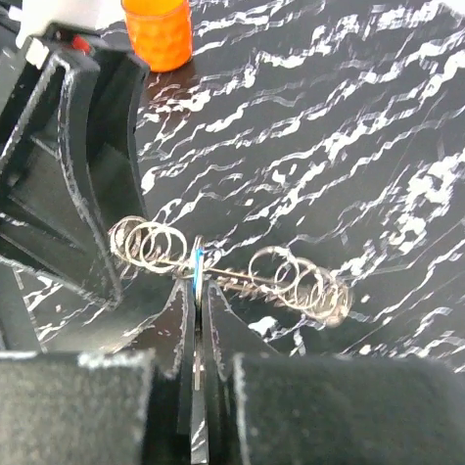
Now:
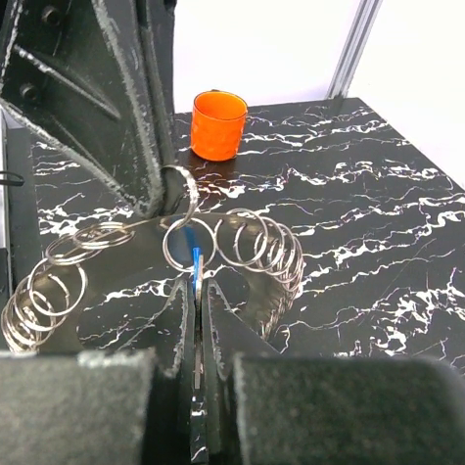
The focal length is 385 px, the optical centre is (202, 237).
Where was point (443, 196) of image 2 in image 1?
[449, 37]
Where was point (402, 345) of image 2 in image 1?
[418, 235]
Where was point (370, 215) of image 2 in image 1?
[362, 88]
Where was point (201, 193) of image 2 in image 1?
[160, 114]
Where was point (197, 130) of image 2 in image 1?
[136, 39]
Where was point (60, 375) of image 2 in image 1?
on the gripper
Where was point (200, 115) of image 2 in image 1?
[133, 18]
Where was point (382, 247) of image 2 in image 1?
[381, 123]
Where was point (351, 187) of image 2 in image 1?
[335, 58]
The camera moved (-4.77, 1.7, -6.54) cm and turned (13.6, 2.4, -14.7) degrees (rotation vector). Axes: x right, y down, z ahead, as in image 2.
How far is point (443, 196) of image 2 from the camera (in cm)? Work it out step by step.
Match in image 1: (449, 37)
Lens distortion: small
Without the rotation = (449, 37) rotated by (-13.6, -2.4, 14.7) degrees = (439, 203)
Parallax in y = 203 - 196 = 7 px, too small to triangulate
Depth by eye ≈ 65.5 cm
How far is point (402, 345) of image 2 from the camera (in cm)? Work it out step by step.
Match in image 1: (418, 235)
Lens distortion: small
Without the rotation = (418, 235) rotated by (-13.6, -2.4, 14.7) degrees = (388, 381)
Parallax in y = 381 - 345 = 36 px
Pixels from centre = 381 - 237 = 144 px
Depth = (focal length * move down - pixels from centre * move ahead) / parallax = (385 * 1.7 - 144 * (-6.54)) / 36 = (654.5 - (-941.76)) / 36 = 1596.26 / 36 = 44.3 cm
